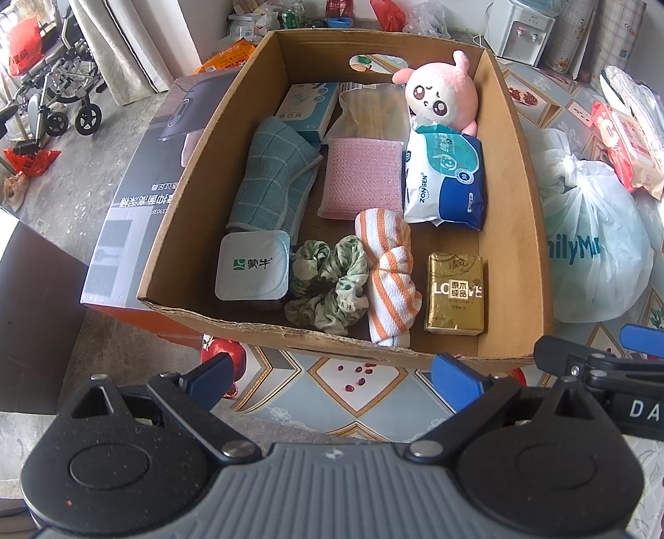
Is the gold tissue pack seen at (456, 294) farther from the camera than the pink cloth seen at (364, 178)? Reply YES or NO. NO
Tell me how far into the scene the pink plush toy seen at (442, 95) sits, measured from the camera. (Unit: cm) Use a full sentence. Measured from the camera, the pink plush toy seen at (442, 95) is 31.7cm away.
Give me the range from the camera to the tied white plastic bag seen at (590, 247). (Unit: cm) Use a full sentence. In this image, the depth of the tied white plastic bag seen at (590, 247) is roughly 22.7cm.
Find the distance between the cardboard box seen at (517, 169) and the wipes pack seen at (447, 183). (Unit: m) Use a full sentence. Taking depth into account, the cardboard box seen at (517, 169) and the wipes pack seen at (447, 183) are 0.076m apart.
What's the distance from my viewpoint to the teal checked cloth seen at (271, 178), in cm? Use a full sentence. Along the camera's viewing axis, the teal checked cloth seen at (271, 178) is 30.1cm out.
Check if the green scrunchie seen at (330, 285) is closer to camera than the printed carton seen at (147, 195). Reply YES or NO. YES
